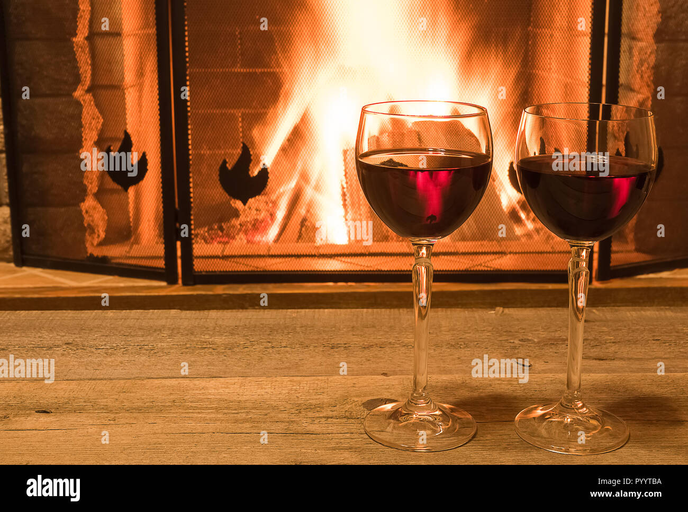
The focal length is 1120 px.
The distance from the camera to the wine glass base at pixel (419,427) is 0.634 metres.
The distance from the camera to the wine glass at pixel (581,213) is 0.608 metres.
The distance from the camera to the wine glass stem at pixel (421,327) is 0.641 metres.
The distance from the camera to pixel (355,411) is 0.654 metres.
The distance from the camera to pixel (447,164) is 0.619 metres.
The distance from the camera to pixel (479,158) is 0.622 metres.
